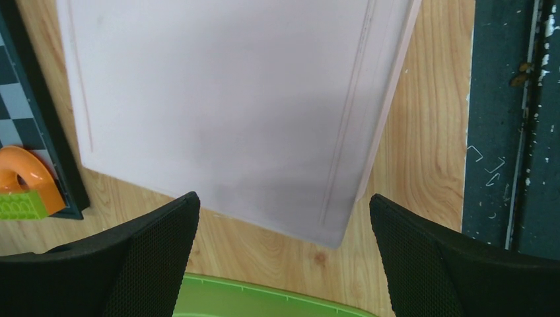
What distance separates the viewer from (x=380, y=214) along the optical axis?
13.2cm

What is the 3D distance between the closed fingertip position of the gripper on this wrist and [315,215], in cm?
2.1

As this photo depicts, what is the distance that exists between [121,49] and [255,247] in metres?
0.208

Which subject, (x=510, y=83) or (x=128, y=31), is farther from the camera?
(x=510, y=83)

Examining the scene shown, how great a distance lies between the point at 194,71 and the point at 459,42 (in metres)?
0.161

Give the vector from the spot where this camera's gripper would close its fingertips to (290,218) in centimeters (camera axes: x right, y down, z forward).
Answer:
(0.4, 1.3, 1.1)

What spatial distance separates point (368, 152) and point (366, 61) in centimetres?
4.2

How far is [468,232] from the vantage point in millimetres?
224

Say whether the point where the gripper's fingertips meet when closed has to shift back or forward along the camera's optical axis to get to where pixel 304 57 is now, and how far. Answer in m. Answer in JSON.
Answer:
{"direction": "back", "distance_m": 0.020}

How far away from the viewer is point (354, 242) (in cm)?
25.1

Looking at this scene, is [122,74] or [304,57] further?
[122,74]

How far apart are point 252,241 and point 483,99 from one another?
0.228 metres

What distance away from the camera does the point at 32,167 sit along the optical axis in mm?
309

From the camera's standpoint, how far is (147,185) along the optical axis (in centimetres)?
18.7

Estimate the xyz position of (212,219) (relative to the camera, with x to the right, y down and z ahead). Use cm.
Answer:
(-7.4, 6.0, 29.4)

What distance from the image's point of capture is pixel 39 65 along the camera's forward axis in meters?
0.295

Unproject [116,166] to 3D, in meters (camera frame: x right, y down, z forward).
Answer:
(-0.113, 0.003, 0.190)

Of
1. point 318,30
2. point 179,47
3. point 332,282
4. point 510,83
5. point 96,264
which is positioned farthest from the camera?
point 332,282

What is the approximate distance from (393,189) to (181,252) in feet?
0.539

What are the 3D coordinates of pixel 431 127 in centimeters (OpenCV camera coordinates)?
(10.3, -2.4, 19.9)

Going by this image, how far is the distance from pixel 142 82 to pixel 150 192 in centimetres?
18.1

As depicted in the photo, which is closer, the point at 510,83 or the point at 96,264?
the point at 96,264

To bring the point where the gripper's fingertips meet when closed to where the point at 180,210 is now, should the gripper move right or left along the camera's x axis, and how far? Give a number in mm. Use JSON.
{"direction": "left", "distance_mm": 44}

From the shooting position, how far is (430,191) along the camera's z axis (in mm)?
214

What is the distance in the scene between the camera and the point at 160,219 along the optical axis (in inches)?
4.06

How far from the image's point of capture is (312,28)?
12.5cm

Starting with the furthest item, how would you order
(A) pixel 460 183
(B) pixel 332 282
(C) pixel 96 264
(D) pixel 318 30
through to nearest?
(B) pixel 332 282 > (A) pixel 460 183 > (D) pixel 318 30 > (C) pixel 96 264
